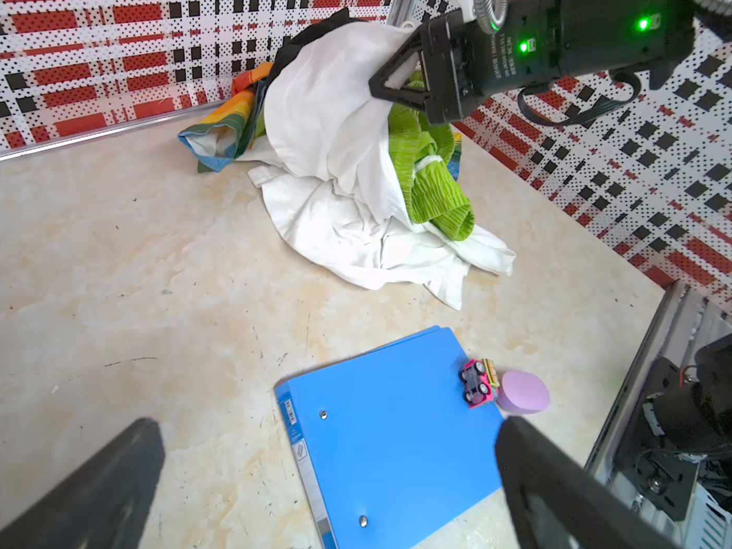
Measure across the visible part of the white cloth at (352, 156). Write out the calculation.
True span ≈ 31.0 cm
Edge pixels: (302, 49), (412, 281)
Apparent span = √((412 − 302)² + (281 − 49)²) = 257 px
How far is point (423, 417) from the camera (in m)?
0.372
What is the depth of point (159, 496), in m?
0.294
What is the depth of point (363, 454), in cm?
33.6
